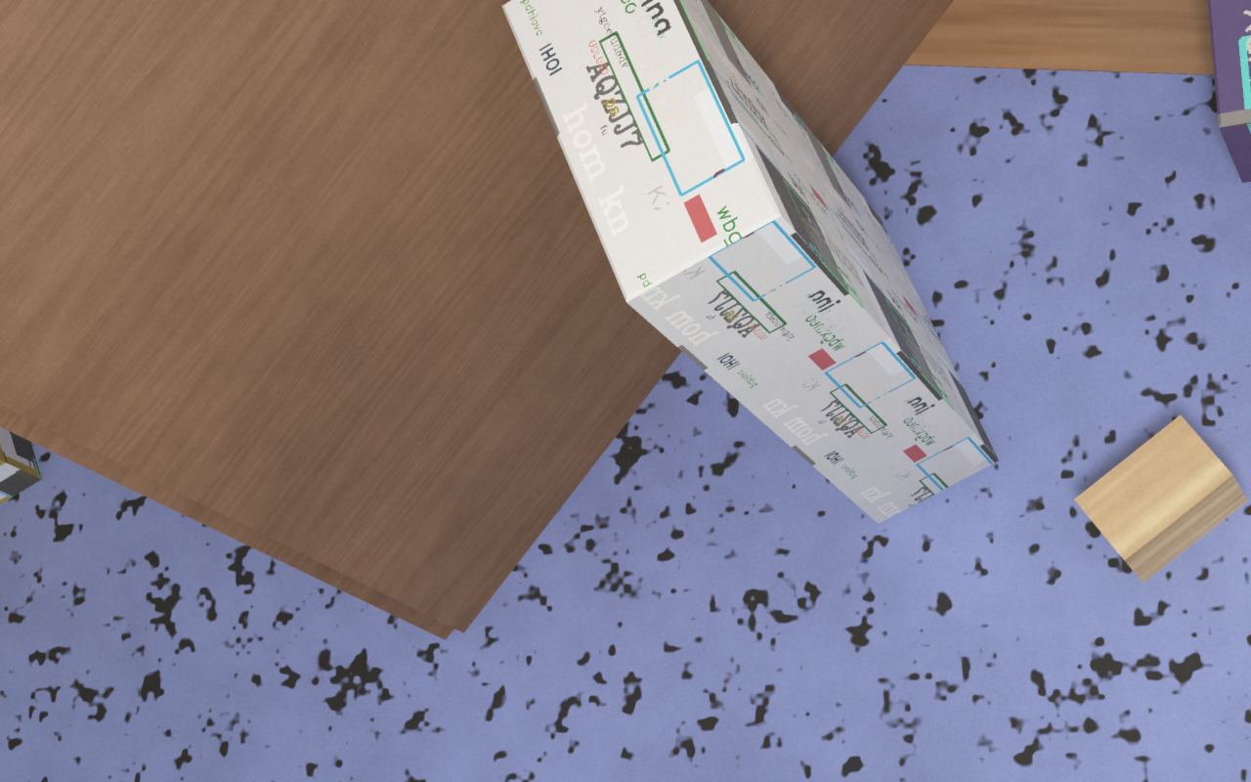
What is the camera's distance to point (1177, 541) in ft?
2.07

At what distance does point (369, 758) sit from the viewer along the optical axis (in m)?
0.72

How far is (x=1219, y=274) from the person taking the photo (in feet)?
2.16

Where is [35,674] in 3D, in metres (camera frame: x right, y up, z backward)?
(-0.193, -0.093, -0.776)

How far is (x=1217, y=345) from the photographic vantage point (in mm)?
653

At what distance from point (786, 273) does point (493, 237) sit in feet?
0.37

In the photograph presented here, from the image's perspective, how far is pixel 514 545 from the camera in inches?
27.97

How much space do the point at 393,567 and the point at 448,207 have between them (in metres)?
0.12

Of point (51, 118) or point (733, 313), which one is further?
point (733, 313)

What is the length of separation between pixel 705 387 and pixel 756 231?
206 mm

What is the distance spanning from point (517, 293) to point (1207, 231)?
0.640 ft

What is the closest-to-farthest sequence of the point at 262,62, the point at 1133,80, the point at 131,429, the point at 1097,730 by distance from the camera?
the point at 262,62
the point at 131,429
the point at 1097,730
the point at 1133,80

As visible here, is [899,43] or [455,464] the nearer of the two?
[455,464]

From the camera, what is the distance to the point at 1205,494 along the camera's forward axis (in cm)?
61.6

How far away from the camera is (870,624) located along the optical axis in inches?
26.29

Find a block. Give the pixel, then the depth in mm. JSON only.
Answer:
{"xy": [1162, 499], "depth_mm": 620}

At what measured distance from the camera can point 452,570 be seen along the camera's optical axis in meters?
0.69

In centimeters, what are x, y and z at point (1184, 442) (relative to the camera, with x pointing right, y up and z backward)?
(14.7, -1.3, -62.3)
